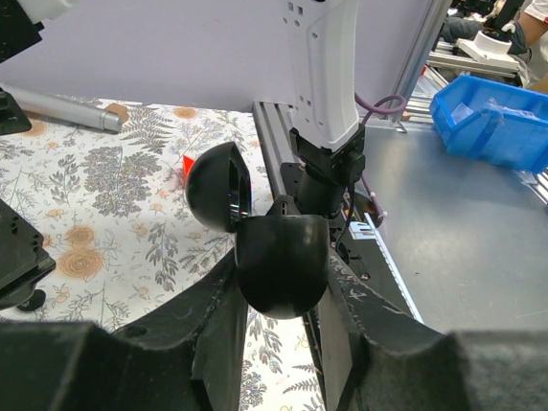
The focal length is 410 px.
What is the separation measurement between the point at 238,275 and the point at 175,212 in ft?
1.451

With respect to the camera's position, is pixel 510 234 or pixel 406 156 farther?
pixel 406 156

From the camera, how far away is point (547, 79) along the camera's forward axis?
8.877 ft

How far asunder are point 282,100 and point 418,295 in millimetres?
481

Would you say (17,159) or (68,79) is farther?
(68,79)

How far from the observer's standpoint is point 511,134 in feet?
2.462

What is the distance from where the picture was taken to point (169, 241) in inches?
19.51

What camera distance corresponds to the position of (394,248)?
1.828 feet

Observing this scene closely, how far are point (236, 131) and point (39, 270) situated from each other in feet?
1.531

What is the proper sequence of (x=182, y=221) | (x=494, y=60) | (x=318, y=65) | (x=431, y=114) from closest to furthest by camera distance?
(x=318, y=65) → (x=182, y=221) → (x=431, y=114) → (x=494, y=60)

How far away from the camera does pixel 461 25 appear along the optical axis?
127.0 cm

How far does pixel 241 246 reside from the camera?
0.098 metres

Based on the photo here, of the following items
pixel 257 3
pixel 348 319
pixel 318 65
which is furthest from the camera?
pixel 257 3

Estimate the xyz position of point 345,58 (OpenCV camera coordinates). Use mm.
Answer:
(65, -134, 373)

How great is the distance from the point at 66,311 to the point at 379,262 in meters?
0.362

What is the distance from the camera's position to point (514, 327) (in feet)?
1.601

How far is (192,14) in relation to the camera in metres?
0.684

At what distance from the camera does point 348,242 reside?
0.542m

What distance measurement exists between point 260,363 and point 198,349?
35.5 centimetres

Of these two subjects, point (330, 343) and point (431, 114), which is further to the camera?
point (431, 114)

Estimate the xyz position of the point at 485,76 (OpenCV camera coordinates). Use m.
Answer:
(0.674, -0.413, 1.281)

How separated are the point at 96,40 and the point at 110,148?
20.9 cm

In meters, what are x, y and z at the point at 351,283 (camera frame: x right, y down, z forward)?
(0.020, 0.020, 0.106)
